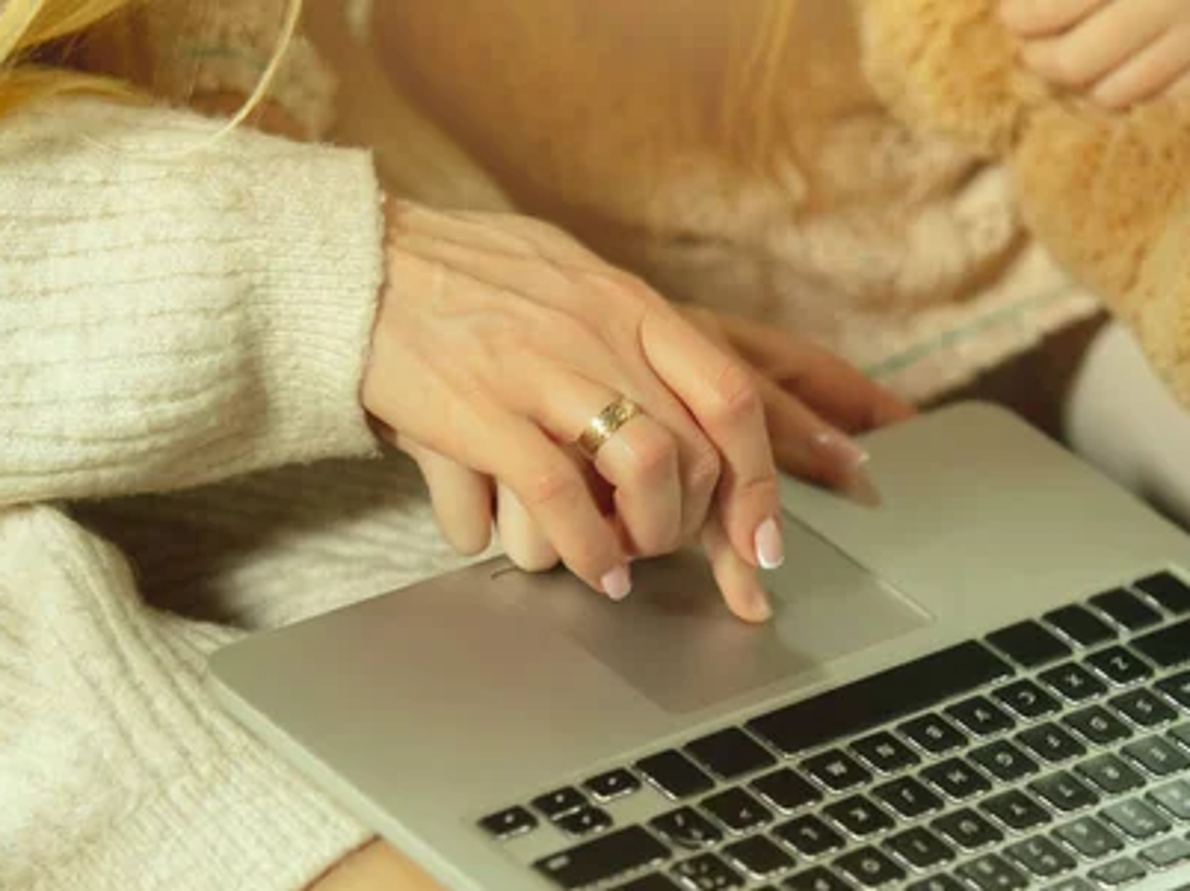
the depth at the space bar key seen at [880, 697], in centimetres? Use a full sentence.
The space bar key seen at [880, 697] is at a depth of 101.5 cm.
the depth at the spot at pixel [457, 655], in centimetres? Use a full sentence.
The spot at pixel [457, 655] is at a depth of 101.5 cm.
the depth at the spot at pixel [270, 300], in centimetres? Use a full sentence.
The spot at pixel [270, 300] is at a depth of 104.6 cm.
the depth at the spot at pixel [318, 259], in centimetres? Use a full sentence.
The spot at pixel [318, 259] is at a depth of 104.7 cm.
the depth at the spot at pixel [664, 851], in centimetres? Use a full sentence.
The spot at pixel [664, 851] is at a depth of 94.2 cm.
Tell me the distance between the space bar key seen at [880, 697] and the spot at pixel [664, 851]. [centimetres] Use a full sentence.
Going straight from the space bar key seen at [880, 697] to the spot at pixel [664, 851] covers 11.0 cm.
